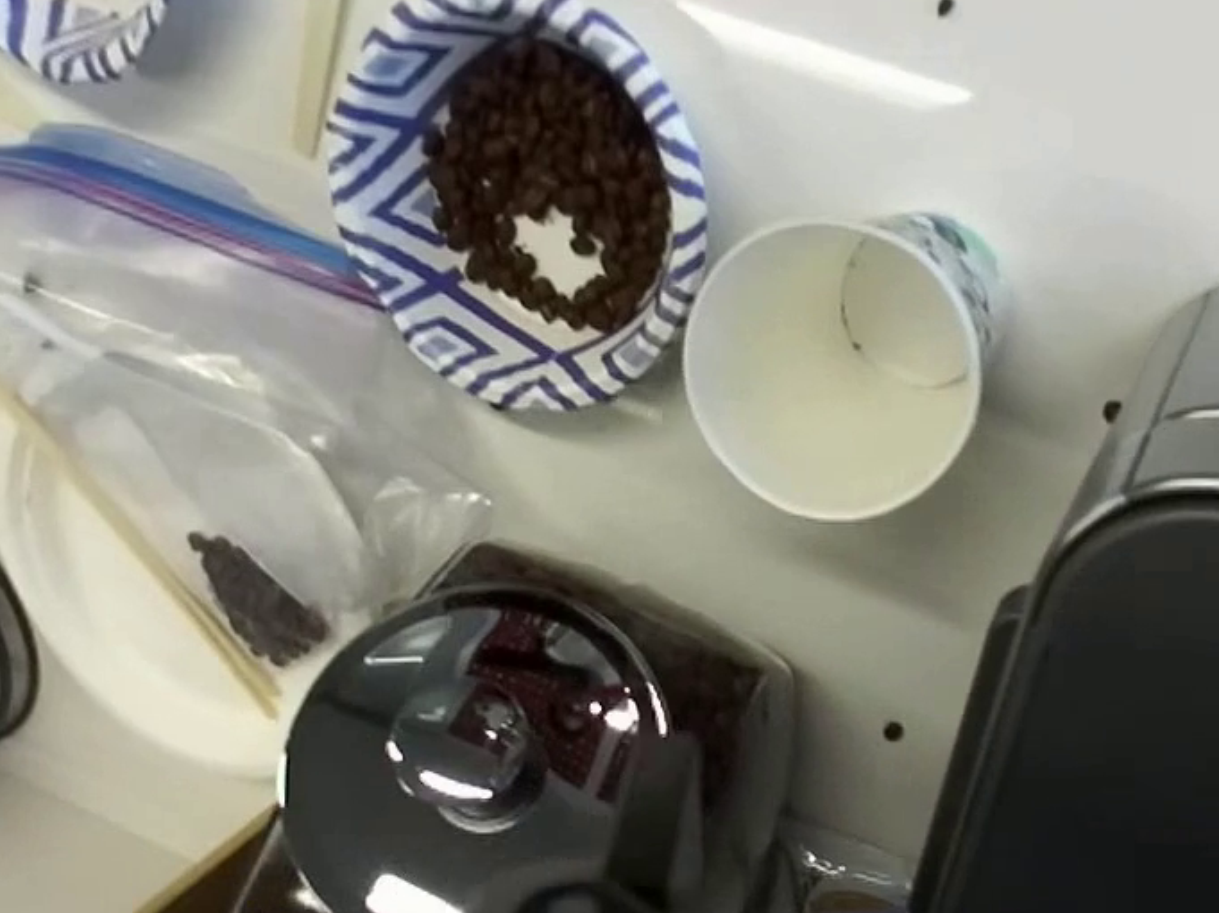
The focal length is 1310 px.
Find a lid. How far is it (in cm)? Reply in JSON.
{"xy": [477, 716], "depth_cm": 42.9}
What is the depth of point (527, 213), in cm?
50.6
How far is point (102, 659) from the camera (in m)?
0.689
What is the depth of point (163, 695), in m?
0.686
